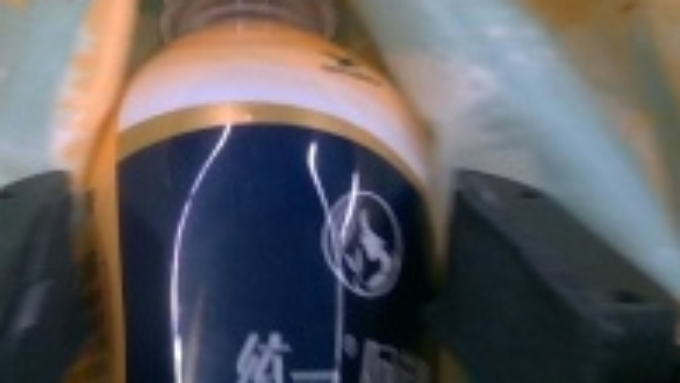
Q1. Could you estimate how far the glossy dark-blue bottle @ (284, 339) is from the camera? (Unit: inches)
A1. 3.2 inches

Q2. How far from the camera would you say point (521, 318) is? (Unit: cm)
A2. 8.8 centimeters

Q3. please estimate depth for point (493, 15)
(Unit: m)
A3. 0.134 meters

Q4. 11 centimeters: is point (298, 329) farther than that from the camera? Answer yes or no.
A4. No

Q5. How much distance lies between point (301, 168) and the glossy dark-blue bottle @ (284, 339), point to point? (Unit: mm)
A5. 19 millimeters

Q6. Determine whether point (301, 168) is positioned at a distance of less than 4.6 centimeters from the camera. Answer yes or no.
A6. No

